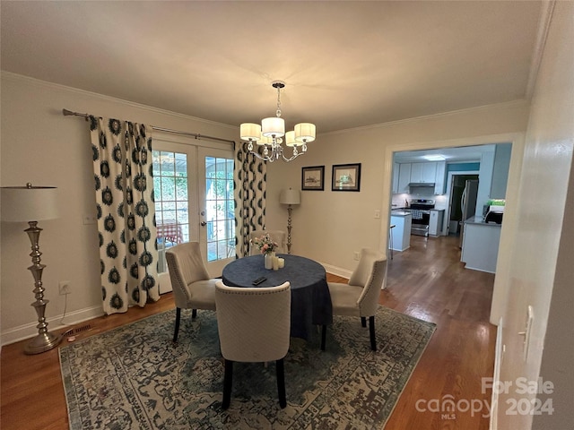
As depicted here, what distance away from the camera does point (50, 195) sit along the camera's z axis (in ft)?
6.92

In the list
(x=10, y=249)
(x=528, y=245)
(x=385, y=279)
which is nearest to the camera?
(x=528, y=245)

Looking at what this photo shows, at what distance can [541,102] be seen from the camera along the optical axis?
1.26m

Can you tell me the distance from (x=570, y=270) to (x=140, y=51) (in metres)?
2.39

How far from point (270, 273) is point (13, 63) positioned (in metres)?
2.76

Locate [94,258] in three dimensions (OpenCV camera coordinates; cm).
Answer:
(-220, 50, 274)

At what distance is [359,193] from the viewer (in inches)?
151

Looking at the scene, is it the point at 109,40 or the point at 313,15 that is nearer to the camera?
the point at 313,15

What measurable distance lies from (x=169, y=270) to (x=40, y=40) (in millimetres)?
1911

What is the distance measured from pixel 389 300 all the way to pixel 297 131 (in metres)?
2.57

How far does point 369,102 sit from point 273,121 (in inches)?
51.6

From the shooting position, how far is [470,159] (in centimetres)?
688

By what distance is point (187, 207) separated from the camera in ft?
11.4

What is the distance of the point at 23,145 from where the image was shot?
2.25 m

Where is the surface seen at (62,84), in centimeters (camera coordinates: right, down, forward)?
(-221, -129, 236)

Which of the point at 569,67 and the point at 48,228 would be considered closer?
the point at 569,67

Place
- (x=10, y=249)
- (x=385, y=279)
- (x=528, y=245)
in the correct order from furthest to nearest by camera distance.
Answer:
(x=385, y=279)
(x=10, y=249)
(x=528, y=245)

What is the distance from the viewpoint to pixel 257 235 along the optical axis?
335 centimetres

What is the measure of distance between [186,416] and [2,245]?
7.54 feet

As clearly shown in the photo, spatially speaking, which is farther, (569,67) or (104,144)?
(104,144)

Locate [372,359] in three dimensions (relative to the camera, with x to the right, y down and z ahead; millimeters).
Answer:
(759, 1283, 2121)

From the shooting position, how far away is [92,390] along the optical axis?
5.82 ft

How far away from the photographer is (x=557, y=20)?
3.09 ft
